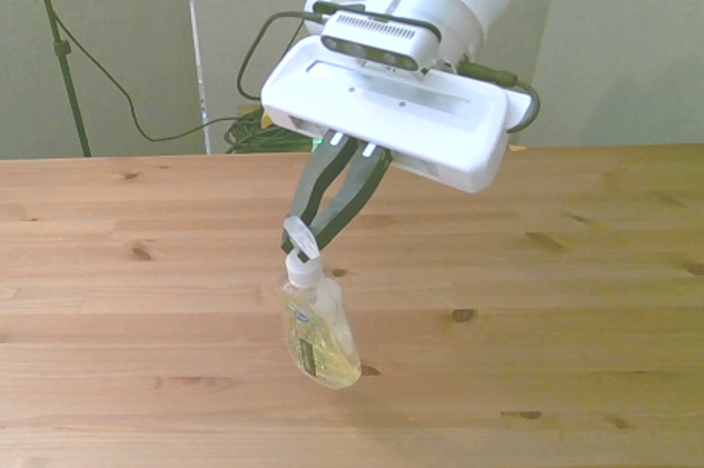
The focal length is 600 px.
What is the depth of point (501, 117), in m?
0.417
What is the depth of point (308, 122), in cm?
51.1
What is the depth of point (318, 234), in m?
0.450
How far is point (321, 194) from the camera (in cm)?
44.8
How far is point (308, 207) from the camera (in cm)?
45.1
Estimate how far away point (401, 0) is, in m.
0.468
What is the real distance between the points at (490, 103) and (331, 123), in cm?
11.6
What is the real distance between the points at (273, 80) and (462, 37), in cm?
15.4
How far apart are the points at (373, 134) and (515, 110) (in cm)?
10.1
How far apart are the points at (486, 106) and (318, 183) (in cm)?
13.0
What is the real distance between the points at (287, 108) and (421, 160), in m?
0.117
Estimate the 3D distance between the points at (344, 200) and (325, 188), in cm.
1.7
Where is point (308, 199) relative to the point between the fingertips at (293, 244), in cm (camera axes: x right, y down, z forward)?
1.1, -3.3, 0.0
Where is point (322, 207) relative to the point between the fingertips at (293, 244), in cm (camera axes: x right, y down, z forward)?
2.1, -2.8, -0.7
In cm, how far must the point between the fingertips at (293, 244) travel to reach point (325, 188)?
4.8
